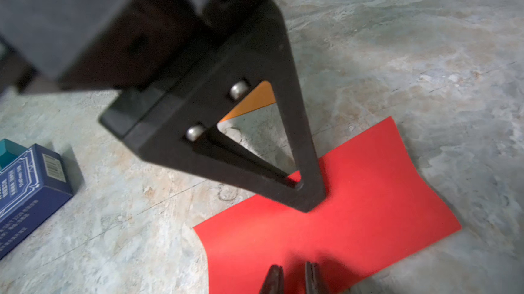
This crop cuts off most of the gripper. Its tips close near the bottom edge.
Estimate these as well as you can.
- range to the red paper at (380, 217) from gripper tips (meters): 0.052
